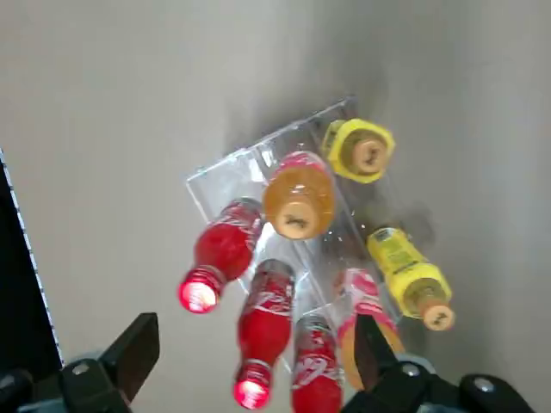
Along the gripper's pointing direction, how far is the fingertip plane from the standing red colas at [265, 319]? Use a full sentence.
The approach depth from the fingertips to the standing red colas at [265, 319] is about 130 mm.
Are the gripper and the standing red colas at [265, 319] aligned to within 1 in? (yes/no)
no
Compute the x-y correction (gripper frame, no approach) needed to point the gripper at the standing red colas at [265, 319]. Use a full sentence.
The in-plane displacement from the gripper axis to the standing red colas at [265, 319] amounts to 4 mm left and 61 mm down.
